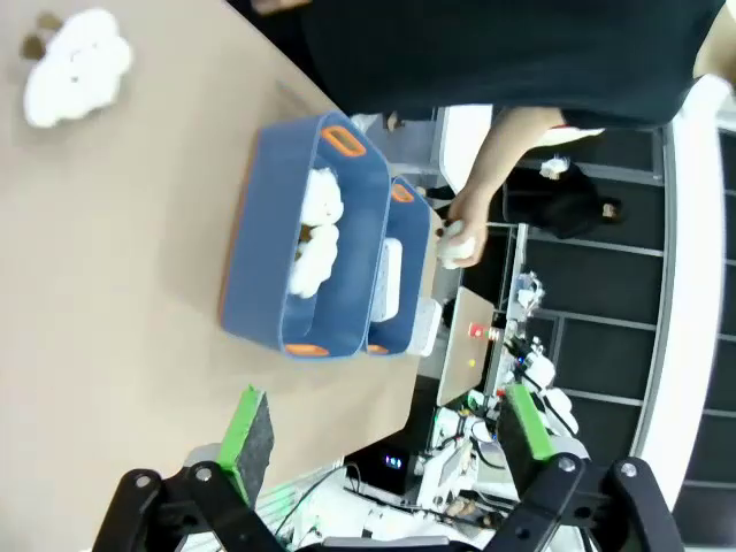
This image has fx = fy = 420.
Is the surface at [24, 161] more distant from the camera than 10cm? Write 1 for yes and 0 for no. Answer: 1
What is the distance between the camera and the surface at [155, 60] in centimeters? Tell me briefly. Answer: It's roughly 31.3cm from the lens.
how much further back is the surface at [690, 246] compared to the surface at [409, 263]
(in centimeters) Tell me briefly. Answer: I'd say 233.5cm.
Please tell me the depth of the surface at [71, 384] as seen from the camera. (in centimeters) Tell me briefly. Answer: I'd estimate 28.7cm.
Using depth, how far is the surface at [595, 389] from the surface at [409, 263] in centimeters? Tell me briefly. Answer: Straight line: 383.9cm.
